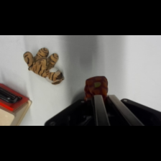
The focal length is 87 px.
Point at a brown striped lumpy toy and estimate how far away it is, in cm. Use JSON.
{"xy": [43, 65], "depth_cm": 27.0}
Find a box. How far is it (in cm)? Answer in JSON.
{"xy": [11, 106], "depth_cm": 25.9}
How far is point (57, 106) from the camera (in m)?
0.354
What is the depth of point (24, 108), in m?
0.314
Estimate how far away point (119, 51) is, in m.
0.338
